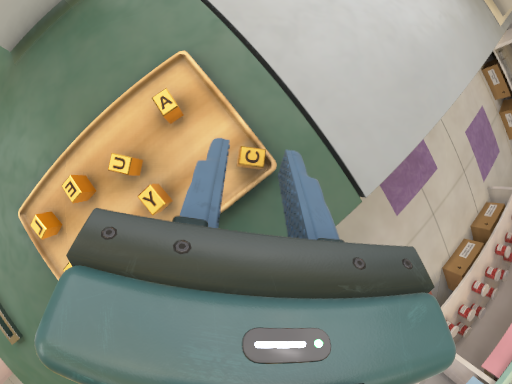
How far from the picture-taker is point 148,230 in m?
0.060

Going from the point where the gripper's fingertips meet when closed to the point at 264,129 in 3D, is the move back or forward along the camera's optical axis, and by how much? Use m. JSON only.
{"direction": "forward", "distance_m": 0.046}

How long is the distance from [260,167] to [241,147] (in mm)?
19

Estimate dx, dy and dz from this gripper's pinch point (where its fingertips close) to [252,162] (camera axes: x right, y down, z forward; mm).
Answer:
(-2, 1, 16)

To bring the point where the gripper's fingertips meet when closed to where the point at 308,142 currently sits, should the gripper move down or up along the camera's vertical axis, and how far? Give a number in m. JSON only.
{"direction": "up", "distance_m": 0.021}

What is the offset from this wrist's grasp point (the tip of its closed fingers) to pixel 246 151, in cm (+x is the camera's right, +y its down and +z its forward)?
(-0.6, -0.7, 1.5)

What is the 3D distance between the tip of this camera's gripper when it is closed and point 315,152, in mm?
75

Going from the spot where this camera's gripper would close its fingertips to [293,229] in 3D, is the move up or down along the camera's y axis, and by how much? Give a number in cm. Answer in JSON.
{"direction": "down", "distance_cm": 3.8}

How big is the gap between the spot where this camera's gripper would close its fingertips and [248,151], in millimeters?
17

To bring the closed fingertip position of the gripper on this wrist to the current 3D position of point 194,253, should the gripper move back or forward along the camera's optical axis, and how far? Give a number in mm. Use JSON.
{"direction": "back", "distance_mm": 93}

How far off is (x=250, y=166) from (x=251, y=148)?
14 millimetres

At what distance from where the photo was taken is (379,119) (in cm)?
21.1

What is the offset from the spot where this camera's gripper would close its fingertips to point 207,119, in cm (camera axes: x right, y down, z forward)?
(-3.8, -3.7, 3.6)

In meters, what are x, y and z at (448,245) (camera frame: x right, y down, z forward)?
(1.294, 0.360, 1.250)

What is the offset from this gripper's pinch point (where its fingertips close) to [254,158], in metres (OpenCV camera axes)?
(0.000, -0.002, 0.016)

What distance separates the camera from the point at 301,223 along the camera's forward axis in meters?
0.100

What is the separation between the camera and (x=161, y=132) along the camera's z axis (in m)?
0.183

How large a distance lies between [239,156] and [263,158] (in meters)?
0.017

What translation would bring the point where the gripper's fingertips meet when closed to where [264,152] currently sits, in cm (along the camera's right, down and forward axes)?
(0.7, -0.6, 1.7)

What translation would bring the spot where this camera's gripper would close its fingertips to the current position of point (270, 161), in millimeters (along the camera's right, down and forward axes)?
(12, -3, 37)
